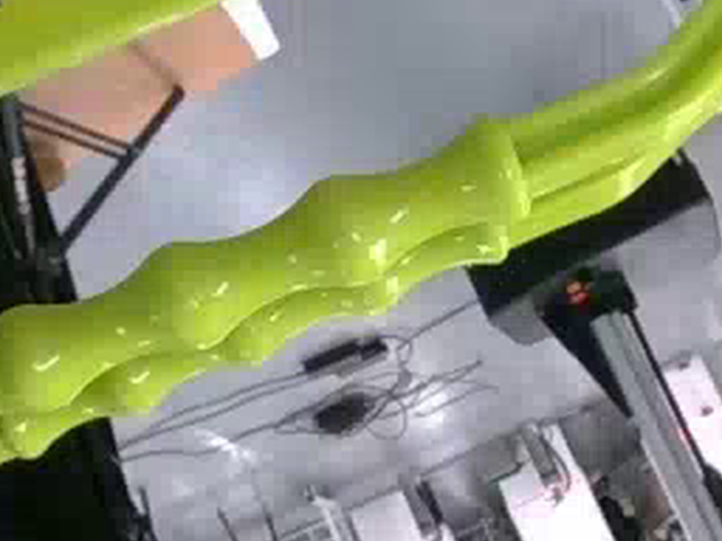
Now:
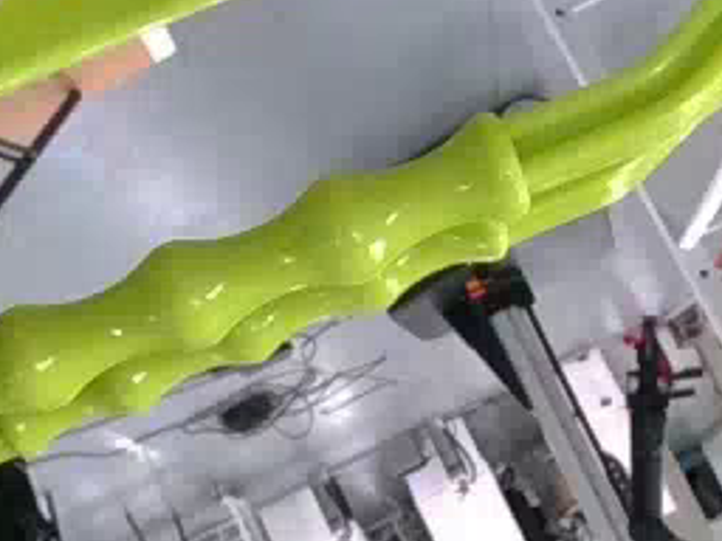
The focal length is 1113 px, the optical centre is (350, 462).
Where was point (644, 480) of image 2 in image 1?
out of view
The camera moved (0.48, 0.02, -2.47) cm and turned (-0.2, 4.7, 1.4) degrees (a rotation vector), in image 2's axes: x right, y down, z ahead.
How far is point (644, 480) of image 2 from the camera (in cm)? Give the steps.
Match in image 1: out of view, so can't triangulate
Depth: about 251.8 cm
